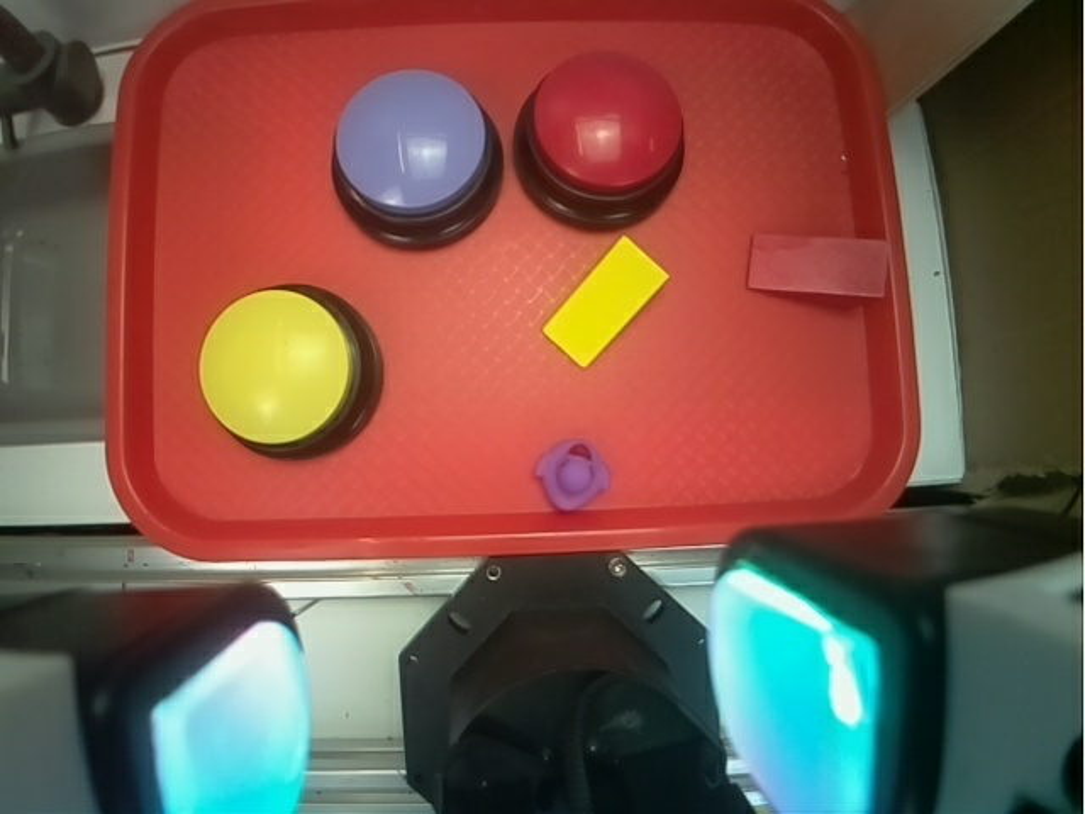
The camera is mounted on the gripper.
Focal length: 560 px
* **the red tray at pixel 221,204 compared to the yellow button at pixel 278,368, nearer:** the yellow button
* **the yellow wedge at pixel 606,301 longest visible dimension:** 0.062 metres
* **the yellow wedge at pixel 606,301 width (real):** 0.031 metres
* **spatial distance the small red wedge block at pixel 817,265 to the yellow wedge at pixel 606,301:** 0.113 metres
